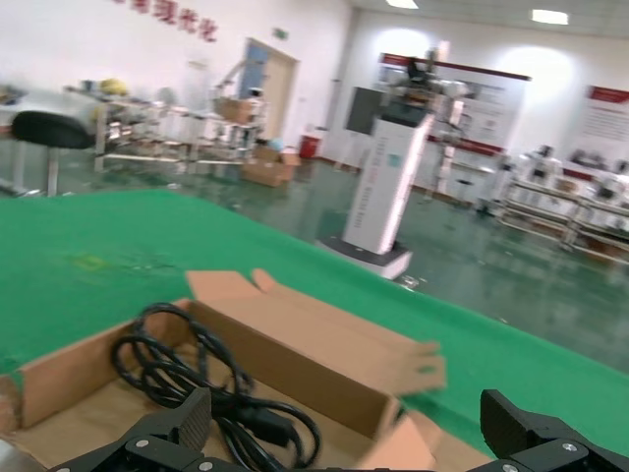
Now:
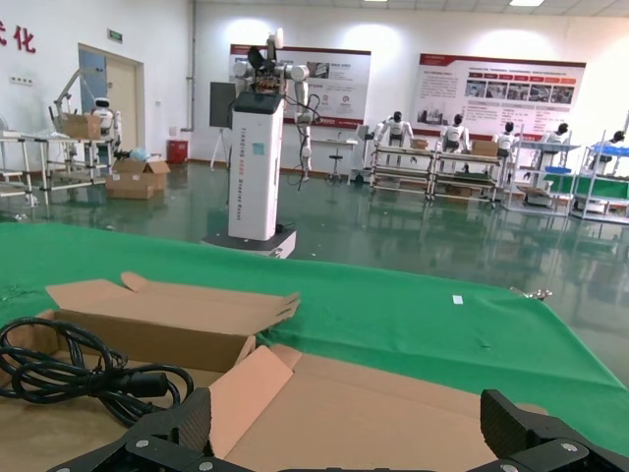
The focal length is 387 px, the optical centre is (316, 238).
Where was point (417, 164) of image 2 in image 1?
[558, 208]
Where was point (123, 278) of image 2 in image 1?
[253, 275]
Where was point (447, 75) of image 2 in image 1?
[620, 114]
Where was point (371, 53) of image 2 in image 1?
[530, 79]
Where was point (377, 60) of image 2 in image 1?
[537, 87]
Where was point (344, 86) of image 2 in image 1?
[491, 109]
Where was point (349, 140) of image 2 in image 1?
[483, 167]
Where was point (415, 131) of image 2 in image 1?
[564, 171]
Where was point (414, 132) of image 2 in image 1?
[563, 172]
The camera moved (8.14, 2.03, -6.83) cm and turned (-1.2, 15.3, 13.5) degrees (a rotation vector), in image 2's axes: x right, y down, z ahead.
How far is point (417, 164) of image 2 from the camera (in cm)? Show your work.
In image 1: (558, 208)
Lens distortion: small
Without the rotation = (558, 208) rotated by (1.2, -15.3, -13.5) degrees = (421, 165)
Shift in x = 421 - 417 = 4 px, too small to triangulate
Depth ≈ 615.7 cm
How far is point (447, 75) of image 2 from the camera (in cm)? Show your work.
In image 1: (620, 114)
Lens distortion: small
Without the rotation = (620, 114) rotated by (1.2, -15.3, -13.5) degrees = (450, 75)
Shift in x = 450 - 447 = 3 px, too small to triangulate
Depth ≈ 608.5 cm
